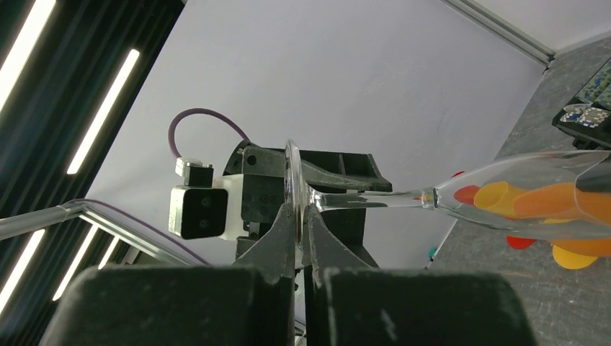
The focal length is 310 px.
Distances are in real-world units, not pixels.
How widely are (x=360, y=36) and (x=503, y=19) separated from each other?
38.6 cm

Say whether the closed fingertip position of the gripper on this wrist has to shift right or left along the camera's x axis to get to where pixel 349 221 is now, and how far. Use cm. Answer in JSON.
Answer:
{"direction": "right", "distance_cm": 3.8}

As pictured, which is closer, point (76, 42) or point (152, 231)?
point (152, 231)

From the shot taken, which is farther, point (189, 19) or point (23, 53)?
point (23, 53)

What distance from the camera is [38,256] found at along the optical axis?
275.7 centimetres

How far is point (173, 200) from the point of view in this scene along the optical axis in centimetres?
25.5

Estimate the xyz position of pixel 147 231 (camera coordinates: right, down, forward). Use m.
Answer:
(-0.444, 0.163, 0.878)

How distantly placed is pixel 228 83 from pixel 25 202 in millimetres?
2314

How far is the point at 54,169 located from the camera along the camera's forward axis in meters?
2.312

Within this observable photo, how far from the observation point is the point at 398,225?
91.1cm

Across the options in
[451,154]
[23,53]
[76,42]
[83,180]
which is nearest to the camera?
[451,154]

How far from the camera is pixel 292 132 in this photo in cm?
87.5

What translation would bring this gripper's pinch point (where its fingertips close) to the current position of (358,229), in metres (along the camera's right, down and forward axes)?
(0.046, 0.028, 0.103)

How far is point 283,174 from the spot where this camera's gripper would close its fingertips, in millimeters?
91

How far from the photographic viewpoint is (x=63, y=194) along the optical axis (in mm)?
2552

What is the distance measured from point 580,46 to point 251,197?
94.1 centimetres

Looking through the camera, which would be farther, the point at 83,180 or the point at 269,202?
the point at 83,180

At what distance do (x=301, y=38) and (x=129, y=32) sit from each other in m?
2.044

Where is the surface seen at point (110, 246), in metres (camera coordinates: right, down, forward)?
(-2.256, 0.849, 3.606)

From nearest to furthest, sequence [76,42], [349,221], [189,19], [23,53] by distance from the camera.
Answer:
1. [349,221]
2. [189,19]
3. [23,53]
4. [76,42]

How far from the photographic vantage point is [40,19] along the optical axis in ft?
5.492

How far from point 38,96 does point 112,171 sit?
5.151ft

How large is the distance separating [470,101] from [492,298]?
0.986m

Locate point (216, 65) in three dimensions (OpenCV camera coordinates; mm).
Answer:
(-239, -296, 850)

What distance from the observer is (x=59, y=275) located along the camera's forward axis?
3.145m

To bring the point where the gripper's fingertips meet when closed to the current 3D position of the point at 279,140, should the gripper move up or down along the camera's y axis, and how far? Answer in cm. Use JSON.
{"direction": "up", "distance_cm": 11.2}

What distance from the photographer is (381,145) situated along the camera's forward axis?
88.6cm
